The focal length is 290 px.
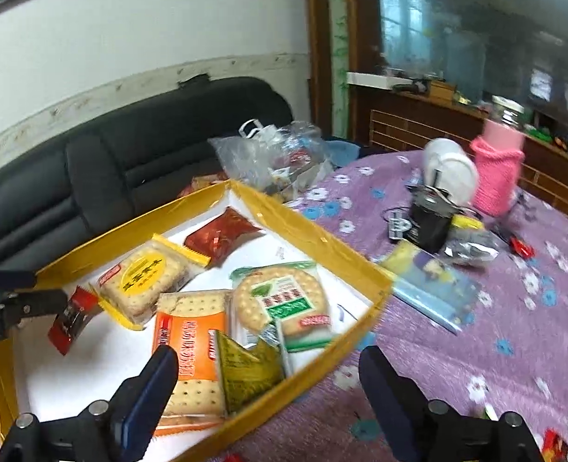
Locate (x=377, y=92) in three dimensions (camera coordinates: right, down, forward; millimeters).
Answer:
(418, -631, 1134)

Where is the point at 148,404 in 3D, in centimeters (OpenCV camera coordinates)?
(-4.3, 5.5, 7.2)

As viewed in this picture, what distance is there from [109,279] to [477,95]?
3761 mm

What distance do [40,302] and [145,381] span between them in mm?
133

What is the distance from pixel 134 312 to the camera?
8.27 inches

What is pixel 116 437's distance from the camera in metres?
0.05

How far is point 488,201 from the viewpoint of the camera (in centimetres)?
35.8

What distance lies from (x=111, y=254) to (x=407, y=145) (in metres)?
1.18

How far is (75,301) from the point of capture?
8.30 inches

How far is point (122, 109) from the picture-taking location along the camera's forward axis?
3.047 ft

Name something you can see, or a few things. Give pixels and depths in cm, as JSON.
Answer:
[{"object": "round cracker pack", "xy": [284, 302], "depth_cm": 21.9}, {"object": "orange cracker pack", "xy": [190, 348], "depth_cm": 18.1}]

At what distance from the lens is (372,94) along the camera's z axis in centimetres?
116.9

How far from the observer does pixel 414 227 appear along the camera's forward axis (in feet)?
0.98

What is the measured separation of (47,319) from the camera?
0.691 feet

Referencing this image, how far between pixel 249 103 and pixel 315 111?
0.47m

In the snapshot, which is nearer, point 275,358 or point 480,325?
point 275,358

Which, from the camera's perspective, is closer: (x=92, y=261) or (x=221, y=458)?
(x=221, y=458)
